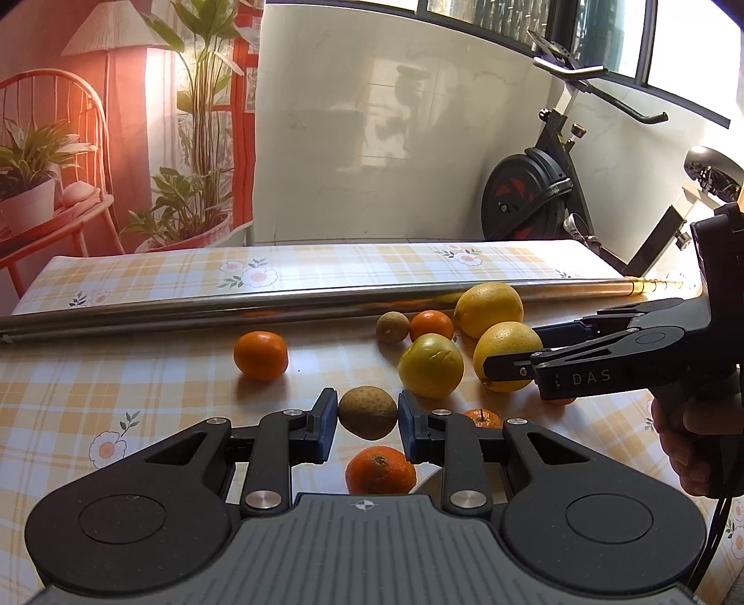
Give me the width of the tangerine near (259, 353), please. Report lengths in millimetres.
39 millimetres
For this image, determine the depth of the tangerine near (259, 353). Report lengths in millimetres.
234 millimetres
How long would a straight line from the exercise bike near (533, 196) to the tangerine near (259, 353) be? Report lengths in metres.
1.22 metres
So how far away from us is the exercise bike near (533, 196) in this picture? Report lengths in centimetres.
113 centimetres
